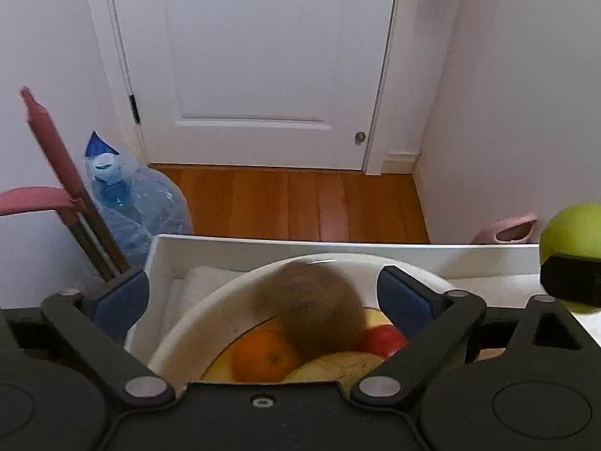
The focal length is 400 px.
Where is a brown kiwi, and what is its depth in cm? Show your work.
Location: (326, 302)
Endpoints: (287, 337), (342, 276)
Apparent size = sqrt((342 - 287)^2 + (337 - 276)^2) = 82 px
True size: about 4.2 cm
Depth = focal length * true size / apparent size = 400 * 4.2 / 82 = 20.5 cm
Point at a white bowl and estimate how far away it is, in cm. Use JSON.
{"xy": [222, 316], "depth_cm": 20.3}
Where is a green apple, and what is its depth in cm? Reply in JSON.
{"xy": [588, 230], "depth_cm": 12.3}
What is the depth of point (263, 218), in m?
1.23
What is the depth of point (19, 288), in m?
0.70
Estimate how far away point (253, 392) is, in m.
0.06
